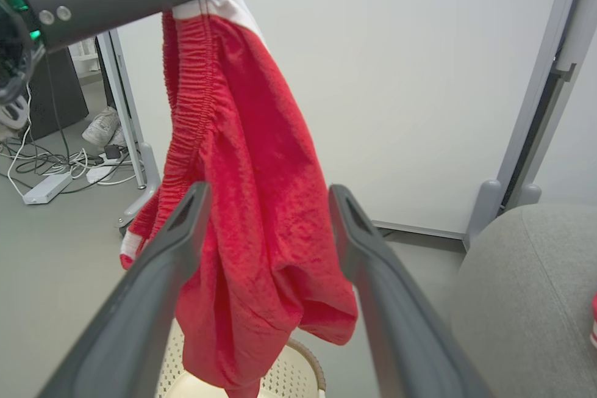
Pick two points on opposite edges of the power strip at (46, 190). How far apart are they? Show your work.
Real span ≈ 21.0 cm
Endpoints: (28, 205), (70, 172)
Span in pixels = √((70 - 28)² + (205 - 172)²) = 53 px
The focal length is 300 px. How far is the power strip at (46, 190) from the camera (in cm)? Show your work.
Depth = focal length · real span / span in pixels = 300 · 21.0 / 53 = 118.9 cm
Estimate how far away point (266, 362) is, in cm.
19.5
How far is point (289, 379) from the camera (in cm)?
46.5
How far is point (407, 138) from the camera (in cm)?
68.0
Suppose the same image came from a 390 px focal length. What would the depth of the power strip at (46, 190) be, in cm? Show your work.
Depth = focal length · real span / span in pixels = 390 · 21.0 / 53 = 154.5 cm
